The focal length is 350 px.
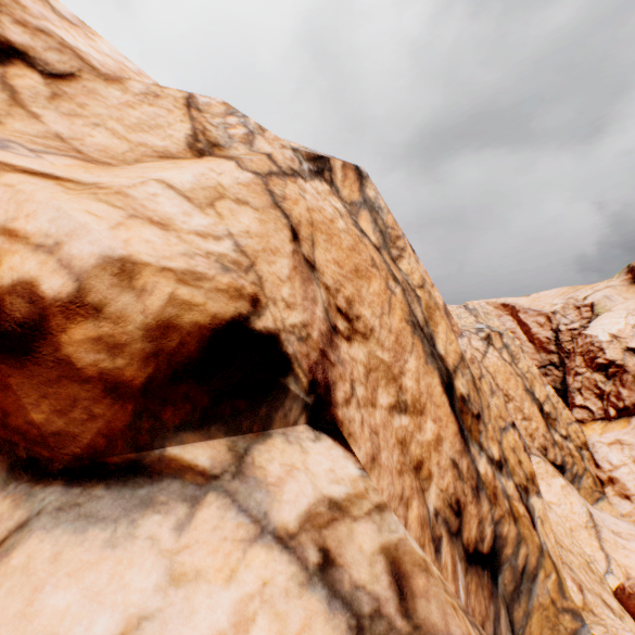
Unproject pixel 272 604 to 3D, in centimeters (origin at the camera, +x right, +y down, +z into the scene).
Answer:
(-34, 220, 265)

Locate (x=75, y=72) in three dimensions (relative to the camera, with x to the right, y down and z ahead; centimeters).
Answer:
(-377, -383, 553)

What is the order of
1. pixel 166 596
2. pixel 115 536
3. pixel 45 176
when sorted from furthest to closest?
pixel 45 176
pixel 115 536
pixel 166 596

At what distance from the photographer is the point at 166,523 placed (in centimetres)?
296

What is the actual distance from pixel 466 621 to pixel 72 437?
3827mm

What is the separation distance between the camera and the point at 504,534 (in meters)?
8.88

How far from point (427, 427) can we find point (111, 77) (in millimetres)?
8800

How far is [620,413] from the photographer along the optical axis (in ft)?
108

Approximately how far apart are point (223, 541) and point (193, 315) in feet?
6.57

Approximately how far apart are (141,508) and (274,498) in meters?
1.15

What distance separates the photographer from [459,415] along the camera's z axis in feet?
29.4

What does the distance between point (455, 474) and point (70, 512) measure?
288 inches

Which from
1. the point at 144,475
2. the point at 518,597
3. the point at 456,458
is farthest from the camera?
the point at 518,597

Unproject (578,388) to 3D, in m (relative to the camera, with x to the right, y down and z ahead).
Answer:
(28.41, 7.68, 37.26)

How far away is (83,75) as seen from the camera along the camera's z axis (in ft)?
18.3

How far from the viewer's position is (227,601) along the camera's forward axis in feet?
8.56

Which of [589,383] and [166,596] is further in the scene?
[589,383]

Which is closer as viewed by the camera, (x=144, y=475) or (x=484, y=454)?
(x=144, y=475)

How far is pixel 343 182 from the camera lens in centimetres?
901

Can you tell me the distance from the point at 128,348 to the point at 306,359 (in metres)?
2.14

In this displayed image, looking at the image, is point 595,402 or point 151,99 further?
point 595,402

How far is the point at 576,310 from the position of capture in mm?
42905

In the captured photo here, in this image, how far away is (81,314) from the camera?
313cm
